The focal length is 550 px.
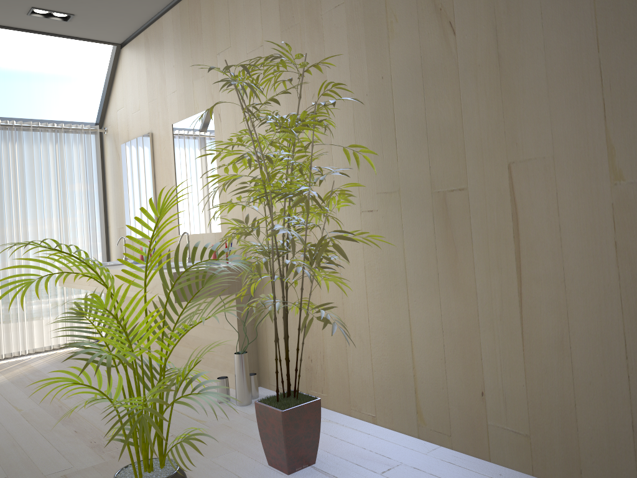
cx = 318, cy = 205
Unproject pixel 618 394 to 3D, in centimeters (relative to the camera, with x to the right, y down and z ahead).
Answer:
(98, 62, 180)

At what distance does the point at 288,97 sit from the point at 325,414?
1.73m

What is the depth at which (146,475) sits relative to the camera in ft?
5.89

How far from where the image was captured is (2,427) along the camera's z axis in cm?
302

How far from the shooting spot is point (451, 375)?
7.59 feet

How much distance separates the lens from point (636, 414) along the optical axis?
176 cm

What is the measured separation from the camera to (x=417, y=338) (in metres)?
2.45

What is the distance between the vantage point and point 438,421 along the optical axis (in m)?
2.38

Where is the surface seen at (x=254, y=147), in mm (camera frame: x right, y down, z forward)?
(-261, -238, 2257)

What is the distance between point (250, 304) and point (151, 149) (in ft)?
6.02

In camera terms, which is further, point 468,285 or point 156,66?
point 156,66

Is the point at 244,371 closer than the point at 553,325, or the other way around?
the point at 553,325

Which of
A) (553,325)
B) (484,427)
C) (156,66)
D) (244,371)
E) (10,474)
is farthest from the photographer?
(156,66)

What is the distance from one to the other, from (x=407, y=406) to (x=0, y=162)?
4.13 metres

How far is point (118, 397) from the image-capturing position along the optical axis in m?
1.93

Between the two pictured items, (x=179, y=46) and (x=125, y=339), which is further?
(x=179, y=46)

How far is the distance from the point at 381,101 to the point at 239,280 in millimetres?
1488

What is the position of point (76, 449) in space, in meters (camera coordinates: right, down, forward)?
(-1.15, 1.16, 2.62)

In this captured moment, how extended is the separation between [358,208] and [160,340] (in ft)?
3.87

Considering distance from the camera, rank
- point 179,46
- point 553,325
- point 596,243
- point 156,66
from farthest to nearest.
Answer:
point 156,66 → point 179,46 → point 553,325 → point 596,243

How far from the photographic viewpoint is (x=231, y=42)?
3579mm

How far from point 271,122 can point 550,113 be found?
3.30 feet

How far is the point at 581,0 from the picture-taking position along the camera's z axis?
1851 mm
